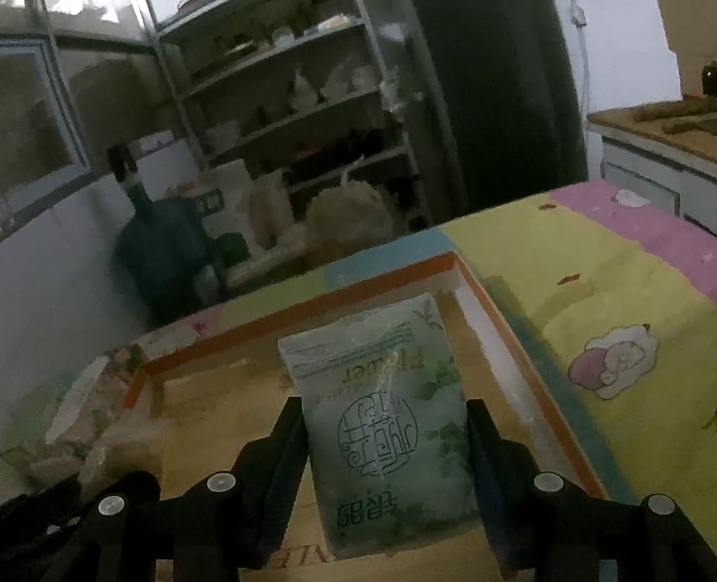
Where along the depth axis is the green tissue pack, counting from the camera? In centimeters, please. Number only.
10.2
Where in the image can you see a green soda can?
no green soda can visible
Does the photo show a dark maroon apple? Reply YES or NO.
NO
